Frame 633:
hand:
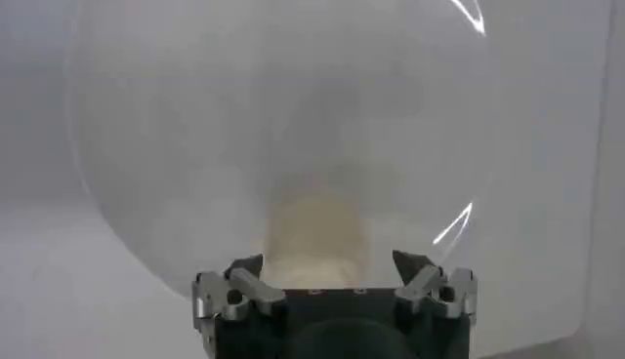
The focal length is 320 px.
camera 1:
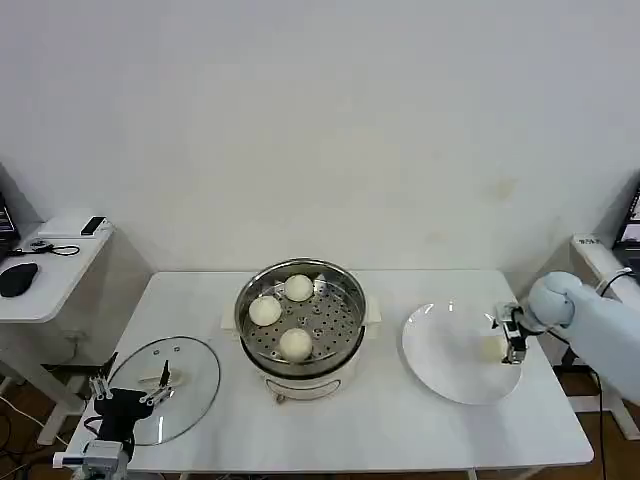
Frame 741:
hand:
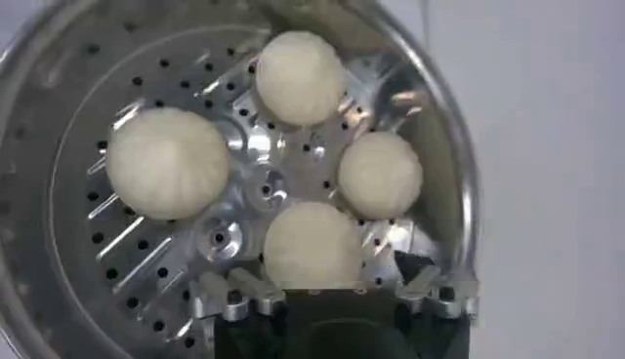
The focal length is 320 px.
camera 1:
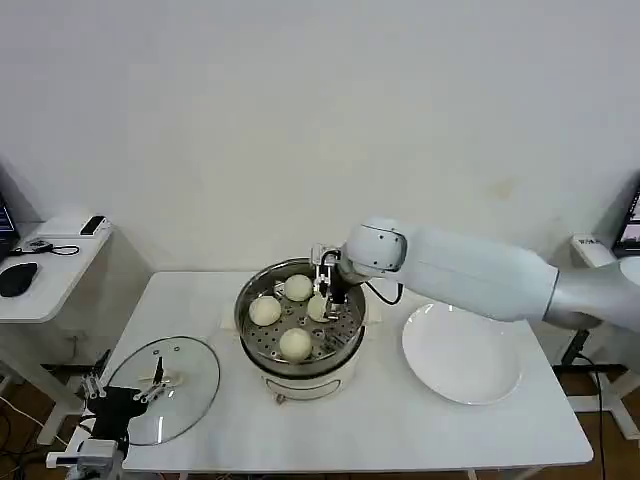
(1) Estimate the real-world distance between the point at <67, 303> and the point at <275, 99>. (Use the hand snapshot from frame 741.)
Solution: Roughly 18.9 centimeters in a straight line.
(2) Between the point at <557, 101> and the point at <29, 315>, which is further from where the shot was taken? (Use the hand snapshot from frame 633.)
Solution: the point at <557, 101>
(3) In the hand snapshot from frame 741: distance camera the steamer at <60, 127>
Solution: Maybe 20.1 centimeters.
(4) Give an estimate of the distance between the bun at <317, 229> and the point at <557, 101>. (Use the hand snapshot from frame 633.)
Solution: I'd say 27.2 centimeters.
